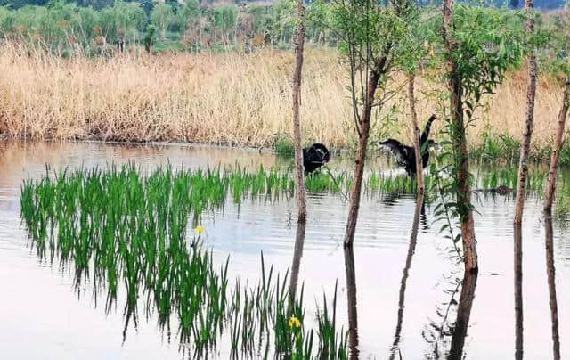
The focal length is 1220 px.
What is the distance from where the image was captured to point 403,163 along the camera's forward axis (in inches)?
764

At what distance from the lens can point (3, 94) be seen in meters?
27.6

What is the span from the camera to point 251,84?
30.2 m

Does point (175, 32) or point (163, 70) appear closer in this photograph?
point (163, 70)

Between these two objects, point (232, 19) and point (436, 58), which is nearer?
point (436, 58)

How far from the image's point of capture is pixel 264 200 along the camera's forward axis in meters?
17.0

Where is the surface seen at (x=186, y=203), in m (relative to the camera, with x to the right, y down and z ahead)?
(-1.22, 0.29, 15.09)

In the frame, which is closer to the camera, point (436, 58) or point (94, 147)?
point (436, 58)

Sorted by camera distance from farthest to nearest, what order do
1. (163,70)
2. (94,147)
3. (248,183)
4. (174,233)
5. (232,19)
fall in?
(232,19) > (163,70) > (94,147) > (248,183) > (174,233)

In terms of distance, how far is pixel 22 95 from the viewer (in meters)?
27.6

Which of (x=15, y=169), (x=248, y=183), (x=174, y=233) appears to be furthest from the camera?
(x=15, y=169)

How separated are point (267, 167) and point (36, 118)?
781cm

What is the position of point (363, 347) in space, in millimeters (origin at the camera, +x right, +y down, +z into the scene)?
(551, 1173, 8531)

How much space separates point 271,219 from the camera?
15031 mm

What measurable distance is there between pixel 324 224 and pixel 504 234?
2.17m

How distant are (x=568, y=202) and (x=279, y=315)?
10.4 metres

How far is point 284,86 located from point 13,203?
14.5m

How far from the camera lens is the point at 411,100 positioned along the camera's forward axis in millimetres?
15695

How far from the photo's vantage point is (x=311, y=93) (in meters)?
28.0

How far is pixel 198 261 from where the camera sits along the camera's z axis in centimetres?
921

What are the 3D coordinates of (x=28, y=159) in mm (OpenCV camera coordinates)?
(-4805, -375, 22828)

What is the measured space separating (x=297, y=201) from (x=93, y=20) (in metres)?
51.4

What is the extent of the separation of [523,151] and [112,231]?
16.4ft
